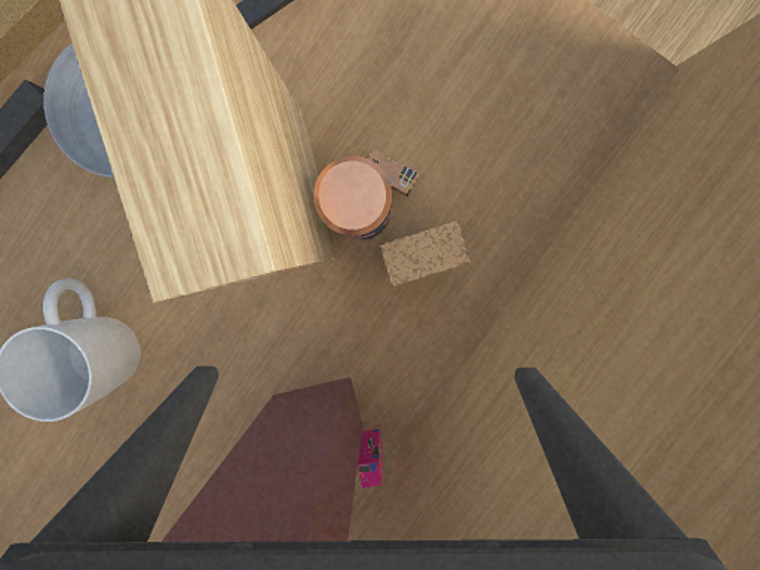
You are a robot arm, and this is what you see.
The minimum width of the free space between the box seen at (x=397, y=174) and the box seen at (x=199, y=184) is 4cm.
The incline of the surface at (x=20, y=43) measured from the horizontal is 90°.
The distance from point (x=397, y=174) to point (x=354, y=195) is 13cm.
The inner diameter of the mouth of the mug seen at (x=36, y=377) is 8cm.
